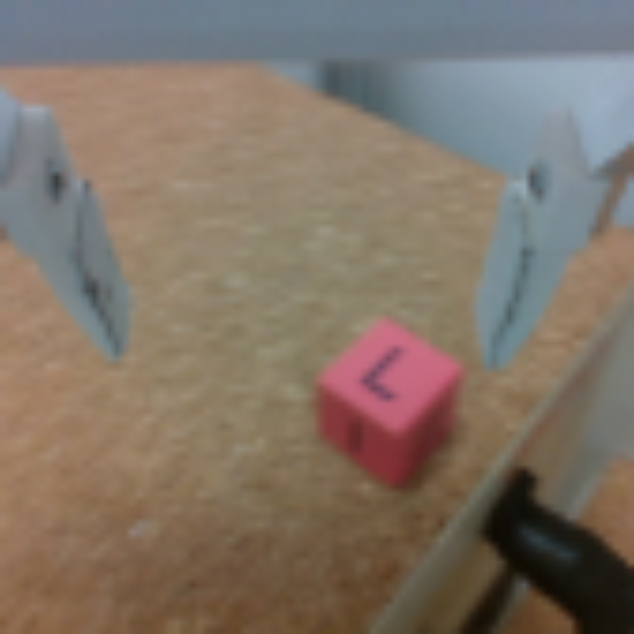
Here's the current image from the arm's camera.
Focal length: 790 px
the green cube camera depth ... not in view
estimated depth of the pink cube ... 241 mm
